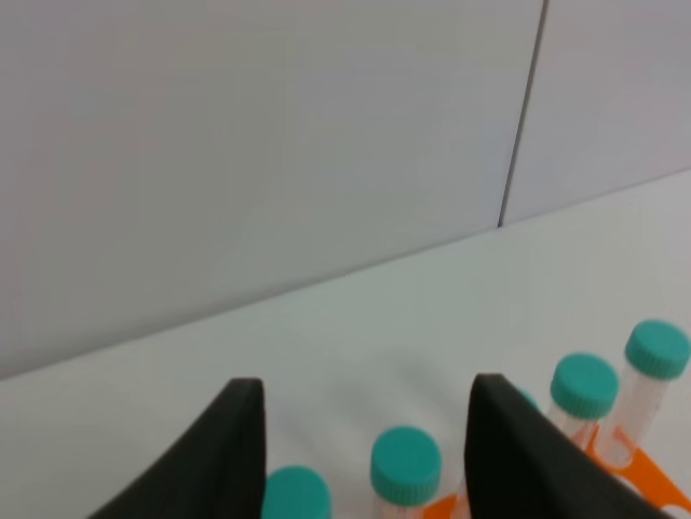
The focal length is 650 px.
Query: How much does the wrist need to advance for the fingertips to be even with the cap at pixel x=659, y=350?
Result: 0.113 m
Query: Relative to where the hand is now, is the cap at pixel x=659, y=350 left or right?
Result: right
